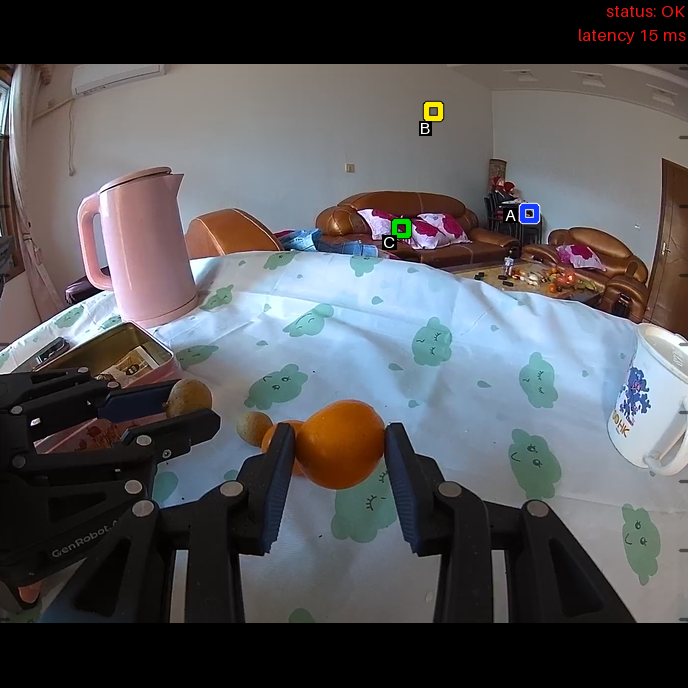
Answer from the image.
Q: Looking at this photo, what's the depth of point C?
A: Roughly 2.36 m
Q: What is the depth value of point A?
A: Roughly 3.09 m
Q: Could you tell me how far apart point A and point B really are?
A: Roughly 1.75 m
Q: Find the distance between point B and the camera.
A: Roughly 2.71 m
